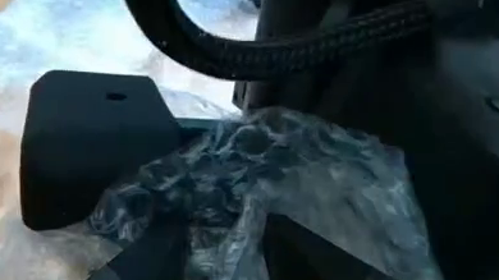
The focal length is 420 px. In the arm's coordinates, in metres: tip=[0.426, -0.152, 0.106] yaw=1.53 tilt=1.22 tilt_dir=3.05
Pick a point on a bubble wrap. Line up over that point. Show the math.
Bubble wrap: at (213, 247)
Where the gripper would land: (230, 238)
Offset right in the image ≈ -0.004 m
Offset up in the image ≈ -0.001 m
Image right, in the arm's axes = (cos(yaw), sin(yaw)) = (cos(1.53), sin(1.53)) = (0.041, 0.999)
Image up, in the arm's axes = (-sin(yaw), cos(yaw)) = (-0.999, 0.041)
Move = offset right * image right + offset up * image up = -0.004 * (0.041, 0.999) + (-0.001) * (-0.999, 0.041) = (0.001, -0.004) m
Target = tip + move = (0.426, -0.152) + (0.001, -0.004) = (0.427, -0.156) m
Length of the move = sqrt(0.001^2 + (-0.004)^2) = 0.004 m
Lined up already (within 0.02 m)? 0.004 < 0.02, so yes
